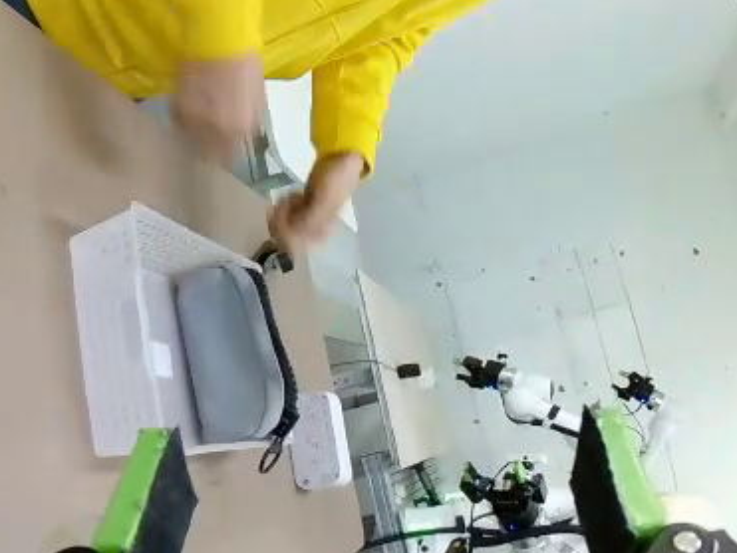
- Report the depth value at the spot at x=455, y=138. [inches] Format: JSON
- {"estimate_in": 150.7}
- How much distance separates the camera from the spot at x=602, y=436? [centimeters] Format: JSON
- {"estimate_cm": 13.3}
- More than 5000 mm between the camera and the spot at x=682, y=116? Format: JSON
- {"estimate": false}
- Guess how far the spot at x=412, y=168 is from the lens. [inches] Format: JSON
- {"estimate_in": 160.2}
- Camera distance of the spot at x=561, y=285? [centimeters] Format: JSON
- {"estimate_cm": 370.6}
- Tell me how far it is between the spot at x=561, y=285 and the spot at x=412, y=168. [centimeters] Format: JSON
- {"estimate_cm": 108.4}
